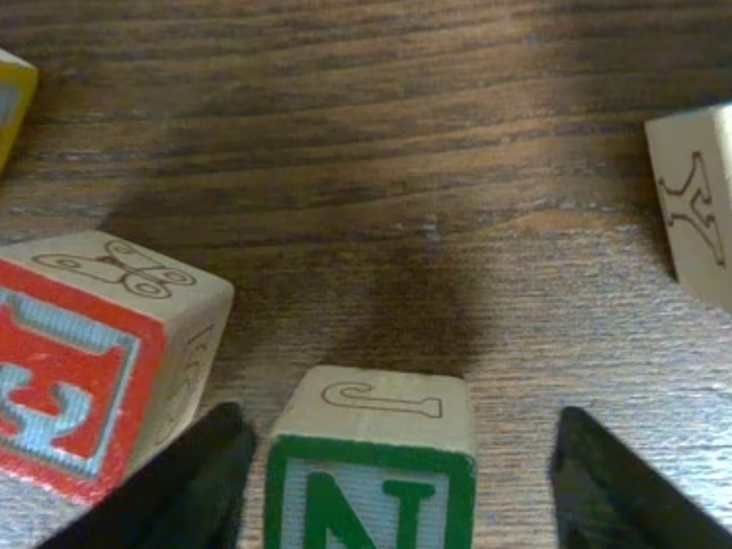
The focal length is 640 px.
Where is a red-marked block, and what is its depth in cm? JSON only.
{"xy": [86, 333], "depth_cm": 8.9}
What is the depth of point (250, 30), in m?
0.117
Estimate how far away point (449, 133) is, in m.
0.116
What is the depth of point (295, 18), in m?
0.117
